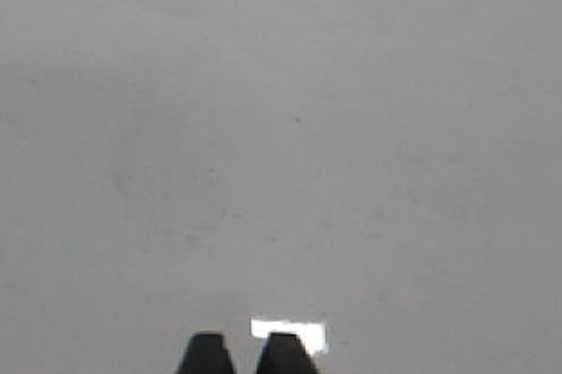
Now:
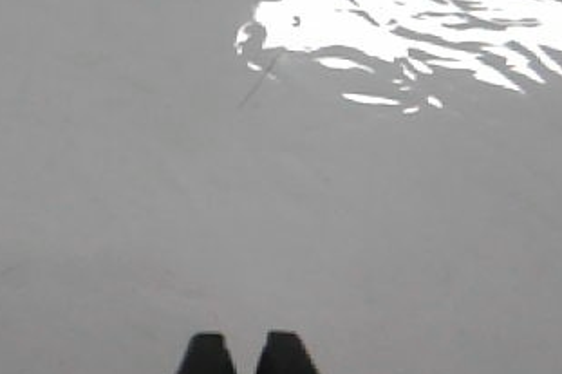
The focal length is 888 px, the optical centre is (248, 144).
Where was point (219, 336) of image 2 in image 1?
on the gripper
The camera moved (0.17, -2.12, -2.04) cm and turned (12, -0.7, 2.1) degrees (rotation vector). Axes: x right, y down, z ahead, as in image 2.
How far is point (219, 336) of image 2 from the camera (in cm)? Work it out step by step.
Same point in image 1: it moves with the camera, so can't triangulate
Depth by eye: about 11.2 cm
